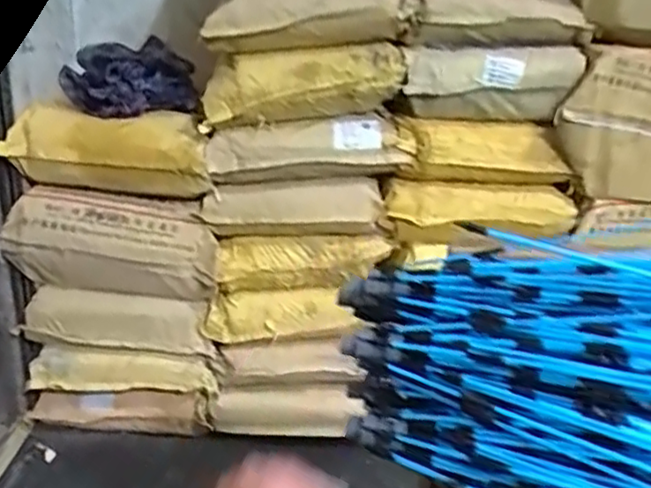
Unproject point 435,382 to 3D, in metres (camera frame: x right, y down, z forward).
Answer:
(0.062, 0.078, 0.371)

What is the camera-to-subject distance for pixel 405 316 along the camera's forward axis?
407 mm

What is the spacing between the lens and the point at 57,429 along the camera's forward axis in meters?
1.520

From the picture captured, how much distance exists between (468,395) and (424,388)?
0.025m

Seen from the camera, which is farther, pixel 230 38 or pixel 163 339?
pixel 163 339

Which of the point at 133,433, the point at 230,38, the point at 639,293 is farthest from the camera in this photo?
the point at 133,433

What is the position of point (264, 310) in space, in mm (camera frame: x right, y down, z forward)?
(-138, 150, 1482)

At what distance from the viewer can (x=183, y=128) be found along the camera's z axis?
4.466ft

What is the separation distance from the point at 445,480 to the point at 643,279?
6.18 inches

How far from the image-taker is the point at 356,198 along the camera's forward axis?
1.433 m

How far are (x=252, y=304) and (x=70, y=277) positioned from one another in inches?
15.46

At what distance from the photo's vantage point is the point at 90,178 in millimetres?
1313

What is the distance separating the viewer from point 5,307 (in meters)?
1.450

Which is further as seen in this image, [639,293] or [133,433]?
[133,433]

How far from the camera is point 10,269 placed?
1.426 meters

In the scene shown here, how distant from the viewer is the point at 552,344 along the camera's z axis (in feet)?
1.218

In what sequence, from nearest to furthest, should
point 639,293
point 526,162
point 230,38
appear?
point 639,293 < point 230,38 < point 526,162

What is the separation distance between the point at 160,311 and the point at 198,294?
0.095 m

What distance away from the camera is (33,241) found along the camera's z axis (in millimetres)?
1369

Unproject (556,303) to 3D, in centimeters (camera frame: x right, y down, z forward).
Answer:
(13.3, 3.4, 38.1)

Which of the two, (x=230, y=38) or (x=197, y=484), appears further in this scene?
(x=197, y=484)

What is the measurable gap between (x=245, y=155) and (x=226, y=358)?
46.8 cm

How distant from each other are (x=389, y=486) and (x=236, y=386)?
0.404 meters
